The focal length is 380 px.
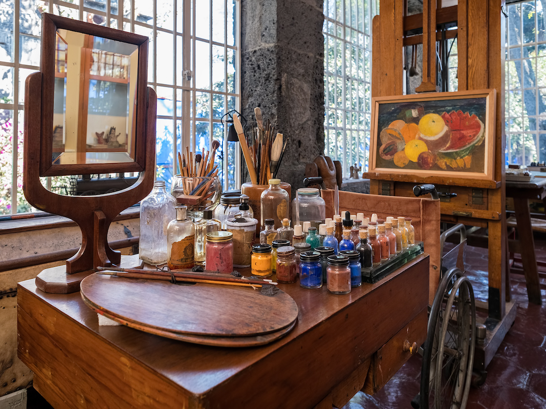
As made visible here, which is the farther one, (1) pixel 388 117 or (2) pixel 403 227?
(1) pixel 388 117

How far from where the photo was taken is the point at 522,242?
330 centimetres

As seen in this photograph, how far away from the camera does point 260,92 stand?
123 inches

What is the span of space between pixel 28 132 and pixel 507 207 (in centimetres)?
638

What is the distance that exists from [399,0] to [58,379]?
10.5ft

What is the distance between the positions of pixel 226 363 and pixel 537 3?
24.8 ft

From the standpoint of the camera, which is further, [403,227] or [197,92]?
[197,92]

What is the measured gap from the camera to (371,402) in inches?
82.0

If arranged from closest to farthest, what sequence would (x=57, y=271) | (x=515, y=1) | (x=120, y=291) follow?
(x=120, y=291)
(x=57, y=271)
(x=515, y=1)

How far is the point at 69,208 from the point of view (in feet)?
3.79

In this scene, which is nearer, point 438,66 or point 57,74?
point 57,74

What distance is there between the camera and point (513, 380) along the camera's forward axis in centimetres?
226

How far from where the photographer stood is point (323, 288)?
1.10m

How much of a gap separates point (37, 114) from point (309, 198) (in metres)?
0.97

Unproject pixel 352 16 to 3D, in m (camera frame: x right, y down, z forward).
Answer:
(0.96, -2.28, 4.65)

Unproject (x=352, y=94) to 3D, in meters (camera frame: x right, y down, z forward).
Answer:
(0.97, -1.34, 4.69)

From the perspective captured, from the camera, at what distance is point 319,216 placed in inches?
61.0

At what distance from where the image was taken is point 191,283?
40.5 inches

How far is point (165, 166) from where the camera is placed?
274 centimetres

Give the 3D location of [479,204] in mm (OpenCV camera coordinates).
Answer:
(1395, 2, 2624)

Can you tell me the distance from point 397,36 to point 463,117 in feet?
2.82

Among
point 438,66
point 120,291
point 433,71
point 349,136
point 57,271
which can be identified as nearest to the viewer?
point 120,291

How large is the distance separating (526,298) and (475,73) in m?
2.16
